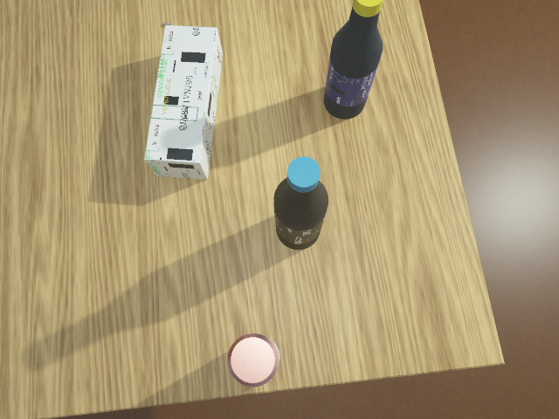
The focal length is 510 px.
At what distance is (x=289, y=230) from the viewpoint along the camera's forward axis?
1.931ft

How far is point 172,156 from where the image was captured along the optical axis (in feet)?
2.145

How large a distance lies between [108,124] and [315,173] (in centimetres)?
39.9

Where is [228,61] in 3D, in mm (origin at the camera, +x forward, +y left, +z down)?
(764, 76, -221)

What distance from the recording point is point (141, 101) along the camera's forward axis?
749 millimetres

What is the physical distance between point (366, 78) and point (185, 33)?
0.257 m

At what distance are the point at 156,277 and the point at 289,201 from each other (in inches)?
9.98

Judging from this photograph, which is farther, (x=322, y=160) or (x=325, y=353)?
(x=322, y=160)

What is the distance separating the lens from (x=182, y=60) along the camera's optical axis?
0.689m

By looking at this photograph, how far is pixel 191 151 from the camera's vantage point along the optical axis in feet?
2.150

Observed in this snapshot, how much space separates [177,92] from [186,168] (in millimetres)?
102

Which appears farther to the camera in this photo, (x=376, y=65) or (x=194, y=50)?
(x=194, y=50)

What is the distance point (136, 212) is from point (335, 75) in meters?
0.324

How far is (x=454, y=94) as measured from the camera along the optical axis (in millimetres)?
1412

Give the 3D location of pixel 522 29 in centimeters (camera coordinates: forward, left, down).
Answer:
(146.1, -67.4, -50.1)

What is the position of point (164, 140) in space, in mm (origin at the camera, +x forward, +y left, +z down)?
(660, 149, -89)

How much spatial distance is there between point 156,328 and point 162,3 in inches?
19.46

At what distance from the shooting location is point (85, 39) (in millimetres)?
778

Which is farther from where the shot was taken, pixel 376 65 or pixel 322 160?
pixel 322 160

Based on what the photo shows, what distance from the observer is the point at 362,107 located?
0.723 metres

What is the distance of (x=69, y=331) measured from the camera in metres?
0.664
